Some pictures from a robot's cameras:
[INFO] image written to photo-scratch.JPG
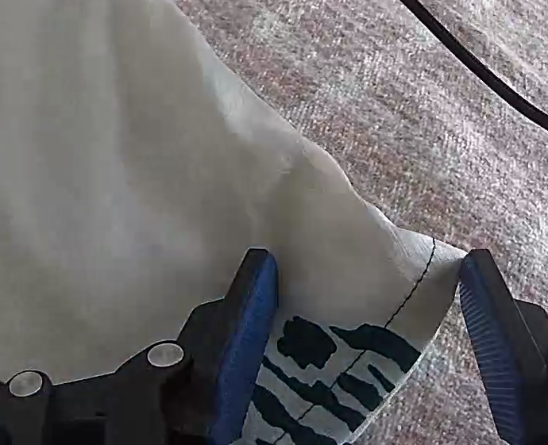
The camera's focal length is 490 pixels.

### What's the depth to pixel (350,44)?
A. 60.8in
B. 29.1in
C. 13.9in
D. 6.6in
D. 6.6in

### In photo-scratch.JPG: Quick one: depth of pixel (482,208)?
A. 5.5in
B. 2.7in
A. 5.5in

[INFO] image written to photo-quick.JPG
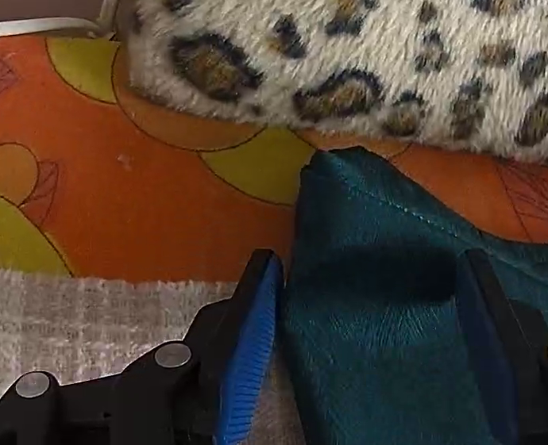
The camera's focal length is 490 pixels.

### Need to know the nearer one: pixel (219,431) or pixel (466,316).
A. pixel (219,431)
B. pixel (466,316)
A. pixel (219,431)

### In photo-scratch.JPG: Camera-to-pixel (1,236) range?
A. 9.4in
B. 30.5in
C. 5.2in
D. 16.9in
C. 5.2in

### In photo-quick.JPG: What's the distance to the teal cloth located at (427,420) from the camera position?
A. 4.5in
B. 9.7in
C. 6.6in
A. 4.5in

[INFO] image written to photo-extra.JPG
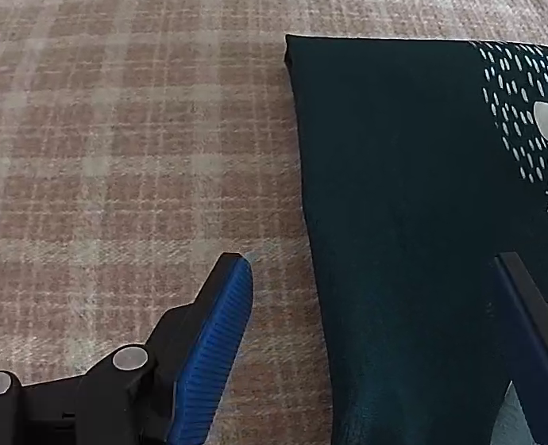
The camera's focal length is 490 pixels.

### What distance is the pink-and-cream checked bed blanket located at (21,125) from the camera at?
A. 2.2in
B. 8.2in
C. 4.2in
B. 8.2in

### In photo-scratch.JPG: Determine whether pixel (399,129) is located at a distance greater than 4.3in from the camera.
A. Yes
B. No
A. Yes

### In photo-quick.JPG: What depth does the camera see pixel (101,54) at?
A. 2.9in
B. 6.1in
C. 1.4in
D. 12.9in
B. 6.1in

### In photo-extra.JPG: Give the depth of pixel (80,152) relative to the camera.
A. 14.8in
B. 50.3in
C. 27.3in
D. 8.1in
D. 8.1in

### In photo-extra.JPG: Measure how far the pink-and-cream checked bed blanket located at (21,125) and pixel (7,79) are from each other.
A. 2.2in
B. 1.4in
B. 1.4in

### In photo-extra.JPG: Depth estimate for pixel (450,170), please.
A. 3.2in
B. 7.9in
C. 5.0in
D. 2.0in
B. 7.9in

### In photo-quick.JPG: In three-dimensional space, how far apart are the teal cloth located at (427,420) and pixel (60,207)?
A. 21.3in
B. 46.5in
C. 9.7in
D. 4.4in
D. 4.4in

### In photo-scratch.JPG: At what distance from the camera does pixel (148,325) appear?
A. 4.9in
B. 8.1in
A. 4.9in

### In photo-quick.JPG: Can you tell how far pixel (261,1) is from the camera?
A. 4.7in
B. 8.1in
A. 4.7in

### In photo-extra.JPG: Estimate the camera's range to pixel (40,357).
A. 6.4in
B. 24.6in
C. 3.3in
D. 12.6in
A. 6.4in

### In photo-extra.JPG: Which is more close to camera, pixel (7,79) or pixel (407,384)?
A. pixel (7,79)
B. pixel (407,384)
B. pixel (407,384)

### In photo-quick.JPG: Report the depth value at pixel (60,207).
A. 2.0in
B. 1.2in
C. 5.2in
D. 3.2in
C. 5.2in

